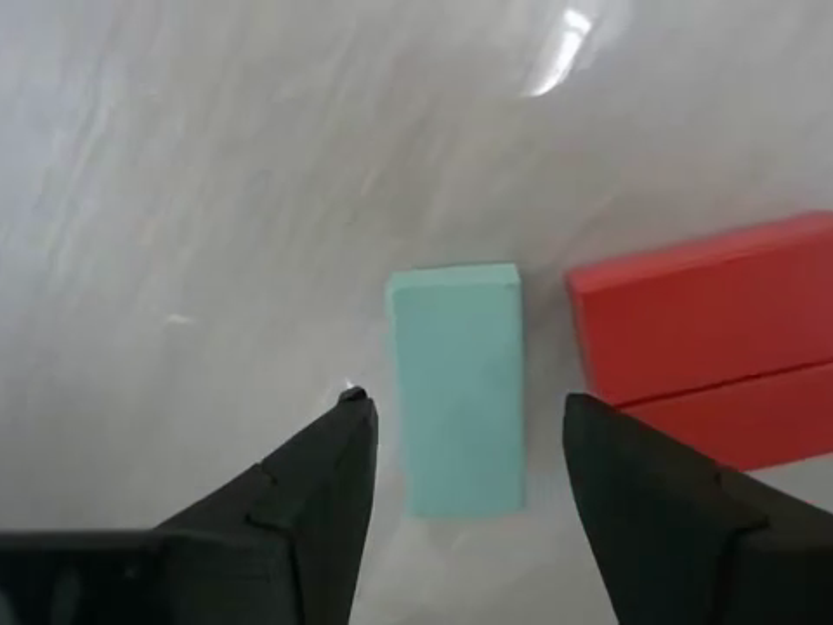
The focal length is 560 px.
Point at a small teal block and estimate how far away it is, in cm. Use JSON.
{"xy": [453, 304], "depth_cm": 12.4}
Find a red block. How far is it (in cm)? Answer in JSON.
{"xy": [712, 311], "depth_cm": 12.6}
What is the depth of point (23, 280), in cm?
14.2
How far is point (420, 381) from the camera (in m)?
0.131
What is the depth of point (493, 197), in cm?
13.4
